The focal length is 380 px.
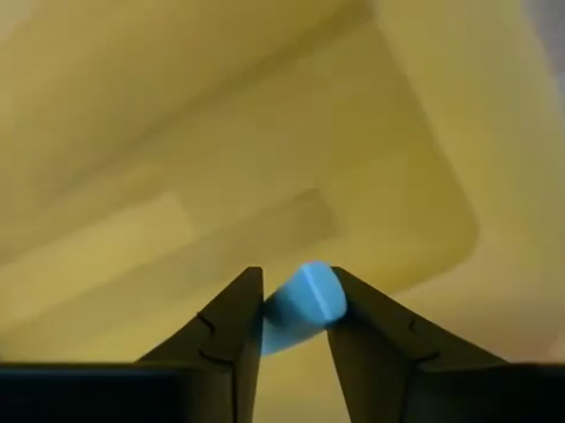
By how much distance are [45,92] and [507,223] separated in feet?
0.595

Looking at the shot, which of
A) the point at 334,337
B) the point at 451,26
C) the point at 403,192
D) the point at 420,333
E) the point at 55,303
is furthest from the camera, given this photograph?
the point at 55,303

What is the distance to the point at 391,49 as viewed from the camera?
12.7 centimetres

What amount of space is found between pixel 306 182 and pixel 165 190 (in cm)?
5.6

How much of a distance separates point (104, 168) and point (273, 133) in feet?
0.227

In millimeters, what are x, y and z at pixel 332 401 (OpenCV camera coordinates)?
(24, 94, 188)

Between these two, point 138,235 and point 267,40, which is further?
point 138,235

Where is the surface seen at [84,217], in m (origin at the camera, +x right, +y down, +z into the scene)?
(-0.084, 0.003, 0.157)

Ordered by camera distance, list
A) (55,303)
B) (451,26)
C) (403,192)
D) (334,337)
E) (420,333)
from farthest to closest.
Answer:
(55,303), (403,192), (451,26), (334,337), (420,333)

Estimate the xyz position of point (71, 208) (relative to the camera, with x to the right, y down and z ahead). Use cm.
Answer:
(-8.9, -0.1, 15.5)

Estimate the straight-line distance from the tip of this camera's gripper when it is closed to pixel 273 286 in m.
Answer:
0.056

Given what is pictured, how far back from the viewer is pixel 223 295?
0.275 feet

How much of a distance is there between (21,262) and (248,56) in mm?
138

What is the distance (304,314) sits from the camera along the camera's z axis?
0.087 meters

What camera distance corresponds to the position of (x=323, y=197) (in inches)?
5.82

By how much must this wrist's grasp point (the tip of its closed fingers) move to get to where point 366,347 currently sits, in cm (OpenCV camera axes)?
(1.3, 0.6, -3.6)

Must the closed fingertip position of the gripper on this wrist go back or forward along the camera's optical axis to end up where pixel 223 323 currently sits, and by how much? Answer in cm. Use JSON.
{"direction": "back", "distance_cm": 4.0}

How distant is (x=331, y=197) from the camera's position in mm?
148

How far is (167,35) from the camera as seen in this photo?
12.8 centimetres

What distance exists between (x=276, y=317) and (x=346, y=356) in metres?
0.020

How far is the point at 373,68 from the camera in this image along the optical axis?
5.11 inches

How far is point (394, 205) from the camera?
148 mm

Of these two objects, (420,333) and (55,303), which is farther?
(55,303)

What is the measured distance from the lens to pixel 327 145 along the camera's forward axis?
14.0 centimetres

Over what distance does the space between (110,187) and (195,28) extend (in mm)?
70

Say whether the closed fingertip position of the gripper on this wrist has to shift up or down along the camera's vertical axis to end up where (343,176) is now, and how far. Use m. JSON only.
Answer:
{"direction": "up", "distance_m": 0.033}

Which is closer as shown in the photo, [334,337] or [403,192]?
[334,337]
